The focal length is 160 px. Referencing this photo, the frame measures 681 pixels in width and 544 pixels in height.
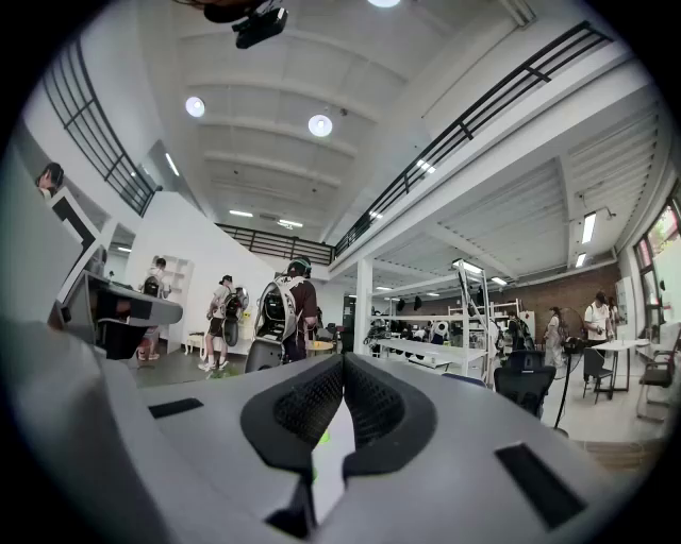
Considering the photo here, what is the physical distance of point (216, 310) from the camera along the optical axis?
92.41 inches

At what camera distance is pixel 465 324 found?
1.41m

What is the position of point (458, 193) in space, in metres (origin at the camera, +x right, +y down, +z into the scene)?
(1.302, -0.908, 1.519)

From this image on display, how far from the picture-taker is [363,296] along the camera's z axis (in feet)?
11.27

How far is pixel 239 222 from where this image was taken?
7078 mm

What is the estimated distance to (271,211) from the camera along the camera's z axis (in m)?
7.16

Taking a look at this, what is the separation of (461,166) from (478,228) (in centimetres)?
172.5

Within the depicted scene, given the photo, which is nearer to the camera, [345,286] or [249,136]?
[249,136]

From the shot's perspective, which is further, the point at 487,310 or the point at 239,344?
the point at 239,344

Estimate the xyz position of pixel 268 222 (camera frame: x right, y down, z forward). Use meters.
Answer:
(-3.776, -2.504, 7.407)

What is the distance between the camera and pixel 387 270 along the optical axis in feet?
15.44

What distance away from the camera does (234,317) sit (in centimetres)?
248.0

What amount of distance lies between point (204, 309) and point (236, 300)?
1.35 meters

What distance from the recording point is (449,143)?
1.89m

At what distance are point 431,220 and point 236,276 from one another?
421.6 cm

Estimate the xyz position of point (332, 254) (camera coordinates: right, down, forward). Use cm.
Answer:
(-49.9, -76.1, 664.6)

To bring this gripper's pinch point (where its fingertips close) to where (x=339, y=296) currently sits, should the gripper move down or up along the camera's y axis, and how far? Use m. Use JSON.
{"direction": "down", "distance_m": 0.964}

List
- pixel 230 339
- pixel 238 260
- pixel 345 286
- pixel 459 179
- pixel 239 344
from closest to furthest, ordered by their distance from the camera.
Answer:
pixel 459 179 → pixel 230 339 → pixel 239 344 → pixel 238 260 → pixel 345 286

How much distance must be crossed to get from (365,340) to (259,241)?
518.9 centimetres

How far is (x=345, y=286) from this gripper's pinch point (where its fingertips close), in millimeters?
6808

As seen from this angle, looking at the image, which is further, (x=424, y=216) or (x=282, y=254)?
(x=282, y=254)

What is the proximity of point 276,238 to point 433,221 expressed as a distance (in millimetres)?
5571

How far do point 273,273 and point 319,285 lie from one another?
2.58m

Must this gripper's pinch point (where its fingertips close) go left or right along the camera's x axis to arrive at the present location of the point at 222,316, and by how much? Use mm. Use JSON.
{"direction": "left", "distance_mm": 2088}

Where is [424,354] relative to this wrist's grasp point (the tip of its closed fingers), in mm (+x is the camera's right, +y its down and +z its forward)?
(1032, 1003, 1725)

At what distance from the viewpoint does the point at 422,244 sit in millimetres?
3398

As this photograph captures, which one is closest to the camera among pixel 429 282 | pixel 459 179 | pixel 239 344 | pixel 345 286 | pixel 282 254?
pixel 459 179
